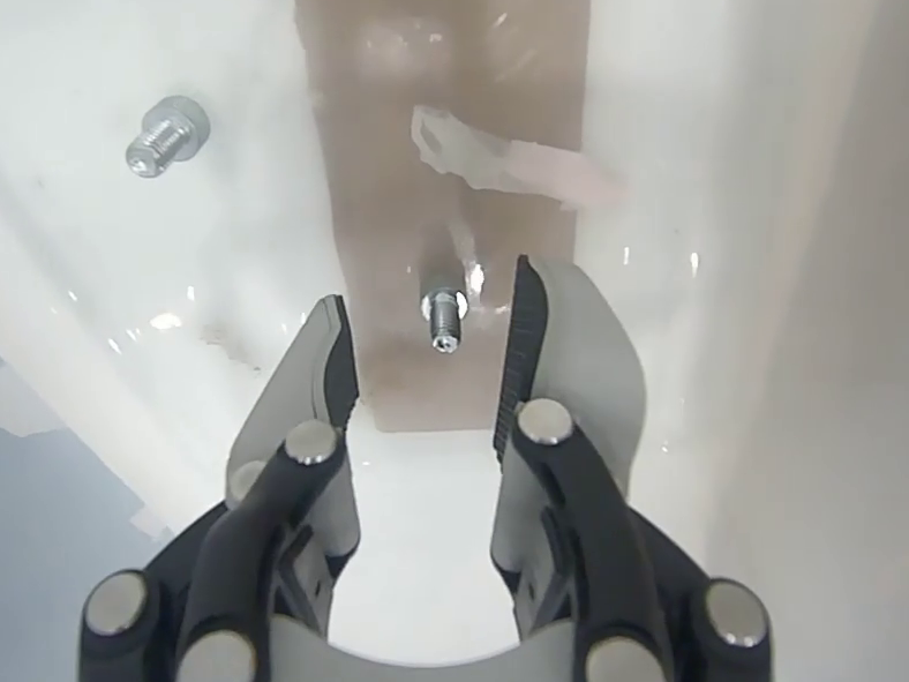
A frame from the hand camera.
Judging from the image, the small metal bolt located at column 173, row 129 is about 20 mm long.
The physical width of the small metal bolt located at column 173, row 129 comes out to 13 mm.
